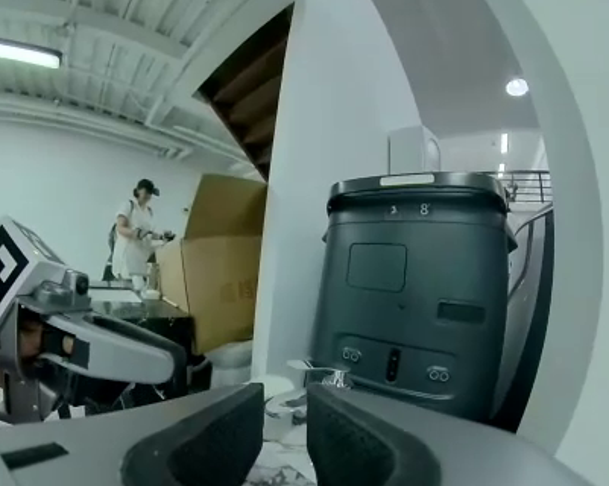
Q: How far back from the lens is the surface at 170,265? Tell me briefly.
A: 35 inches.
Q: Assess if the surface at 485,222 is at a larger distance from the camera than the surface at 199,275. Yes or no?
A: no
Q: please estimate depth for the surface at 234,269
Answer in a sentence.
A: It's about 37 inches away.
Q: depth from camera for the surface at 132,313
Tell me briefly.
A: 25 inches, roughly.
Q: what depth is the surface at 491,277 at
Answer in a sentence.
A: I'd say 19 inches.
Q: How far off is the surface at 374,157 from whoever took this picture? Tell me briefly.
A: Somewhere near 59 inches.
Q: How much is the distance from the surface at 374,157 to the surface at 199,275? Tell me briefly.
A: About 52 inches, straight-line.
